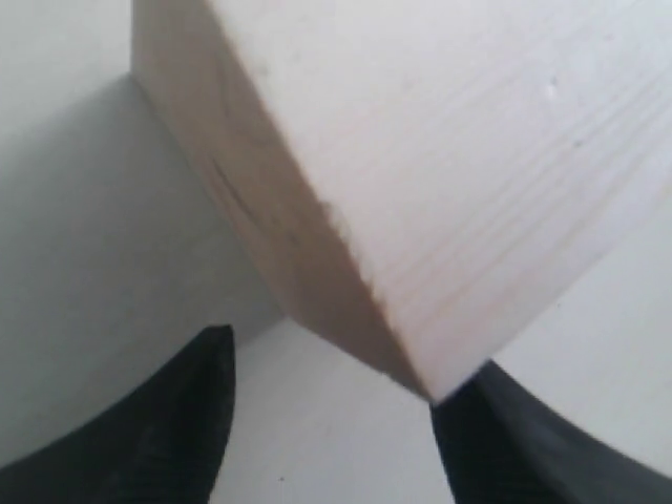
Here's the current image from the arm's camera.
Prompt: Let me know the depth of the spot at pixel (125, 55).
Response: Roughly 13.4cm.

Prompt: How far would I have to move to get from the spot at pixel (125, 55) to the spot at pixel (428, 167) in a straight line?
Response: Best guess: 9.8cm.

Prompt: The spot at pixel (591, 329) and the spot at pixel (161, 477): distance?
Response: Approximately 17.1cm.

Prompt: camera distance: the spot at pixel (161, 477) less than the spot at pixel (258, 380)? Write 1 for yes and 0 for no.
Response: 1

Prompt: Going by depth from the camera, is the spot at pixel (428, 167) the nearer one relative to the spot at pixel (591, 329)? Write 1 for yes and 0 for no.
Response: 1

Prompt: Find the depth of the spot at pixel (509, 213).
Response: It's roughly 7.6cm from the lens.

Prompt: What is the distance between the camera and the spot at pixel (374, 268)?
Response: Roughly 6.9cm.

